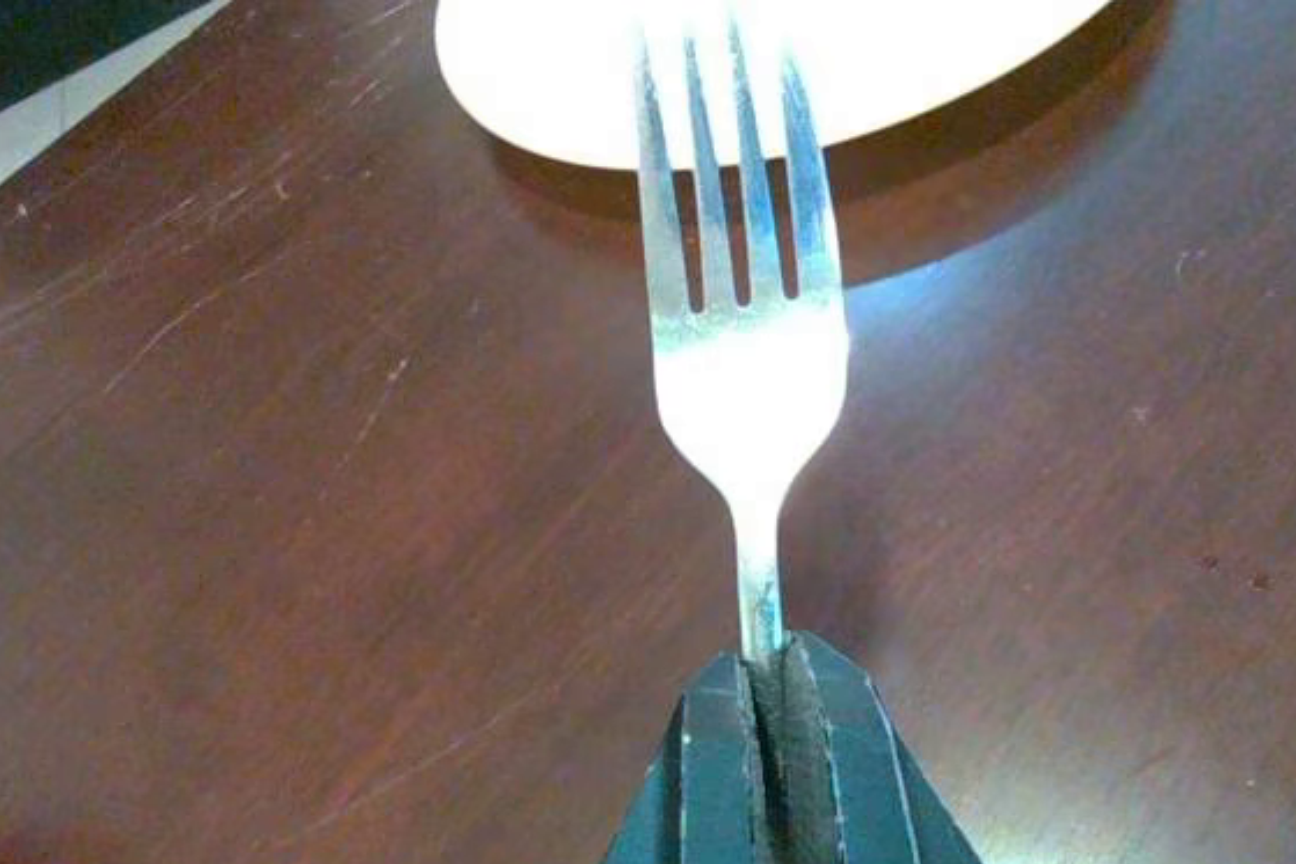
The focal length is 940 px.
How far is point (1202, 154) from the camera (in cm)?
19.4
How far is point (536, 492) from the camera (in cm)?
20.4
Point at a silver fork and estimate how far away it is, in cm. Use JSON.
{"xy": [752, 371], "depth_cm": 11.6}
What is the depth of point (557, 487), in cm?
20.2
